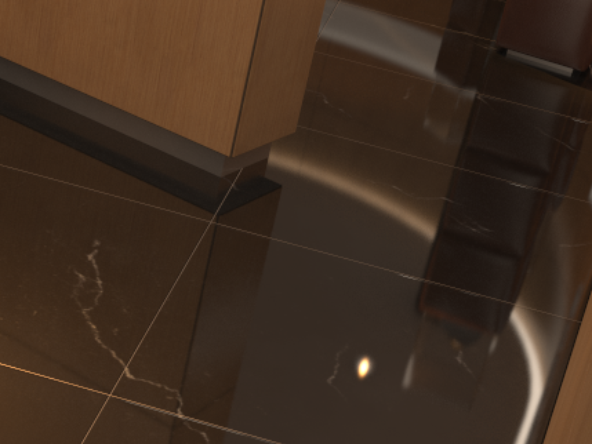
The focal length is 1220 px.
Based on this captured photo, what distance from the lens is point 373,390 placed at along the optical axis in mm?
2989

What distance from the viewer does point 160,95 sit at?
3.92 meters

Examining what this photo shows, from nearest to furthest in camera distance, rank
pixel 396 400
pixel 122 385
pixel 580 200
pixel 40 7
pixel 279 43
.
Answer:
pixel 122 385 → pixel 396 400 → pixel 279 43 → pixel 40 7 → pixel 580 200

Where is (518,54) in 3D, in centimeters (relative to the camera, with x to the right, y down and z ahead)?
(112, -84, 614)

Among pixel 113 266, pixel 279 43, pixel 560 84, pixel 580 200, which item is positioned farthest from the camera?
pixel 560 84

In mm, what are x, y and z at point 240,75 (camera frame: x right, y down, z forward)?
(-170, -452, 3746)

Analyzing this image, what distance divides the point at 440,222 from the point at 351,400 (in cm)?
121

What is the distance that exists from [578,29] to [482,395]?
10.7ft

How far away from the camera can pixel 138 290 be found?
318 cm

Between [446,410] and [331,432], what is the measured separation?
1.12ft

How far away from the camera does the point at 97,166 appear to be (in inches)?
151

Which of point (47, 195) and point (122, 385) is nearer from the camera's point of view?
point (122, 385)

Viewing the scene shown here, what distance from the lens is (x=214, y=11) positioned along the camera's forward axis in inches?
147

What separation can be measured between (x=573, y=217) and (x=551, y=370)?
115 cm

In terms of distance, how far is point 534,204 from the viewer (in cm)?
434

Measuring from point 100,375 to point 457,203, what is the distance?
1769 millimetres

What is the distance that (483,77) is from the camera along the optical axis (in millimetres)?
5657

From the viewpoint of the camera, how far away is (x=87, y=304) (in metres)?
3.06

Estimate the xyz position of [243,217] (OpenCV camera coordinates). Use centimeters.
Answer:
(-16, -2, 372)

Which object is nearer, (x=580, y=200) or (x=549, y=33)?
(x=580, y=200)

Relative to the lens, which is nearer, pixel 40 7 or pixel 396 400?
pixel 396 400

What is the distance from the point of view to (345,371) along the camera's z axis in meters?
3.04

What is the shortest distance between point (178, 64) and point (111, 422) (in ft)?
5.01
